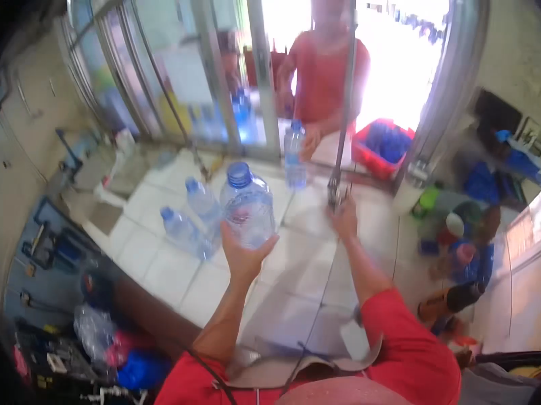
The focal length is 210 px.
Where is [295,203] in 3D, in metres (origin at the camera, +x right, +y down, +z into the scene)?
(0.090, 0.002, 0.738)

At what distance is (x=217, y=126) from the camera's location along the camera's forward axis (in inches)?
34.13

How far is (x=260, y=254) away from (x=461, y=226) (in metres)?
0.67

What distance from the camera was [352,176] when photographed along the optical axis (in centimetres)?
77.5

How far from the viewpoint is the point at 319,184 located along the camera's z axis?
777 mm

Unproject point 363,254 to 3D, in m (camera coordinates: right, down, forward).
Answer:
(0.260, 0.149, 0.532)

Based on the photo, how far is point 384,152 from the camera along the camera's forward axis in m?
0.70

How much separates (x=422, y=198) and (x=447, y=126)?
0.866 ft

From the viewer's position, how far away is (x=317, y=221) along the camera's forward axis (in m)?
0.68

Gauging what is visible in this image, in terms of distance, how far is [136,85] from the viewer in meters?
0.77

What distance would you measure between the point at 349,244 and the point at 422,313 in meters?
0.32

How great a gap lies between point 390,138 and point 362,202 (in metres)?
0.31

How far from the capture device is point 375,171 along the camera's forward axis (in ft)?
2.33

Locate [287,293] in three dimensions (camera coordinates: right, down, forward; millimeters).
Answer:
(44, 256, 542)

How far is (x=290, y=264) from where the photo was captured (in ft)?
1.92

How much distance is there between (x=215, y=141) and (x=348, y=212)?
65.4cm

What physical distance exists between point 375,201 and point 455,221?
0.31 metres

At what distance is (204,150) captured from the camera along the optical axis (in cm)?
96.9
